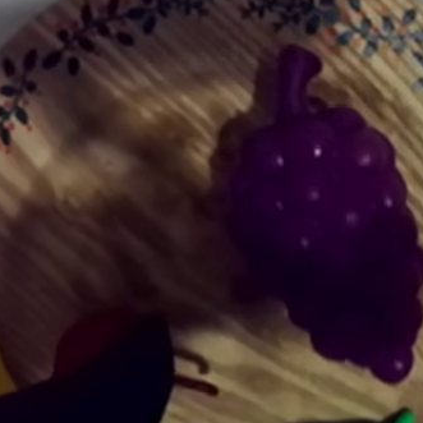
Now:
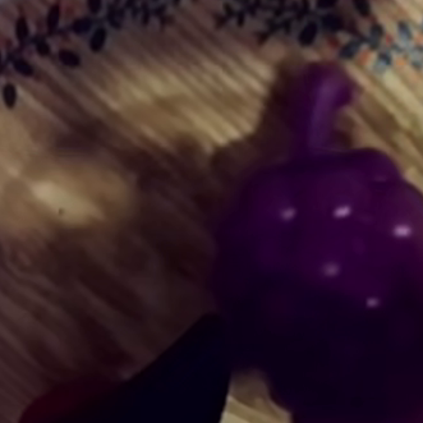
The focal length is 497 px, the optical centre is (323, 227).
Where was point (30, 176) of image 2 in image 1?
[85, 133]
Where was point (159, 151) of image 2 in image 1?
[193, 115]
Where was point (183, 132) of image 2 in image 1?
[213, 100]
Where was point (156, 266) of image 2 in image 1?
[186, 209]
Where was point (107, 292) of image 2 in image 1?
[144, 231]
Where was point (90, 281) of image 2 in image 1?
[129, 222]
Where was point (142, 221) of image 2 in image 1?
[177, 171]
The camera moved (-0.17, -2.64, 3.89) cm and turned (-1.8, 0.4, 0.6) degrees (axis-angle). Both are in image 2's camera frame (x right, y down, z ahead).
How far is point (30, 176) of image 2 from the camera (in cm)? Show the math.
Same point in image 1: (85, 133)
Lens distortion: too large to triangulate
Depth ≈ 14.3 cm
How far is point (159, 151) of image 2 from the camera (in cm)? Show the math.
Same point in image 1: (193, 115)
Lens distortion: too large to triangulate
Depth ≈ 15.2 cm
